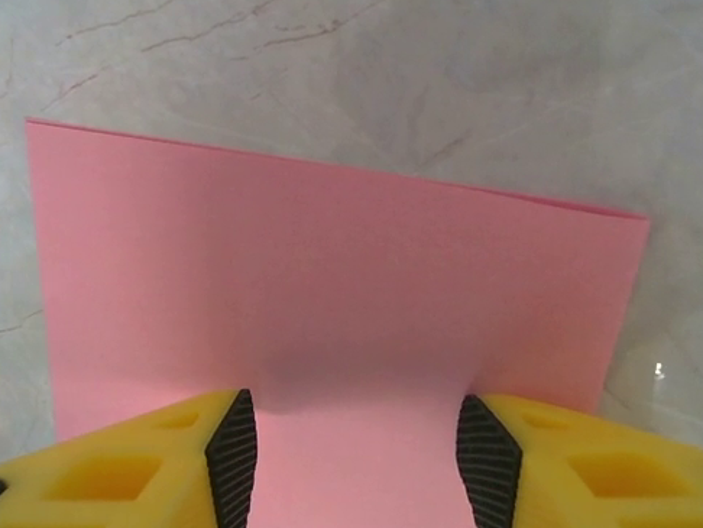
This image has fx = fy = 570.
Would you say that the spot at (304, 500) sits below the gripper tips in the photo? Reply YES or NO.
YES.
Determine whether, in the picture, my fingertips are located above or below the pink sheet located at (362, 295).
In the picture, the fingertips are below the pink sheet located at (362, 295).
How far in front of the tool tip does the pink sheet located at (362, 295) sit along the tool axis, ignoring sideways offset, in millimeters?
Looks like 5 millimeters.
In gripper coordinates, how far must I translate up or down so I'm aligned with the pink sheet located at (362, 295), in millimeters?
The gripper should go 21 millimeters up.
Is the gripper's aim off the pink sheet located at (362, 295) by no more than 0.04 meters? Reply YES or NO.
YES
